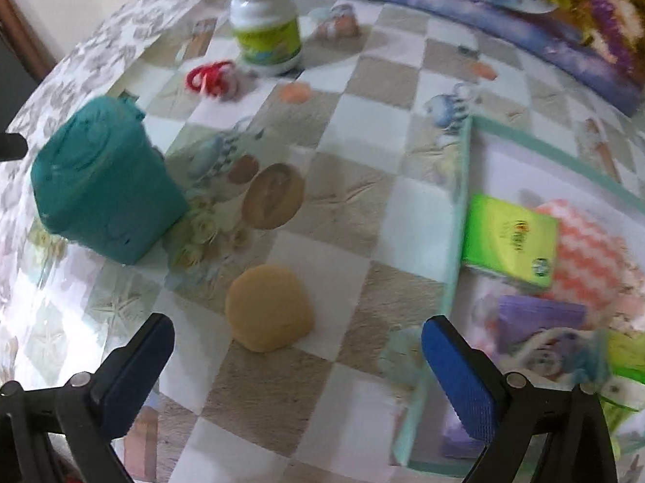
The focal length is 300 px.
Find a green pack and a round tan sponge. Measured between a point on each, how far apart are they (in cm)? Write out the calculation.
Green pack: at (509, 244), depth ≈ 14.0 cm
Round tan sponge: at (269, 312), depth ≈ 16.2 cm
Offset across the image ≈ 14.3 cm
Depth offset = 16.2 - 14.0 = 2.2 cm
Total distance = √(offset across the image² + depth offset²) = √(14.3² + 2.2²) = 14.5 cm
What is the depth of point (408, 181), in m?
0.201
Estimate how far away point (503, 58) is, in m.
0.246
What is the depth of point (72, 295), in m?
0.195
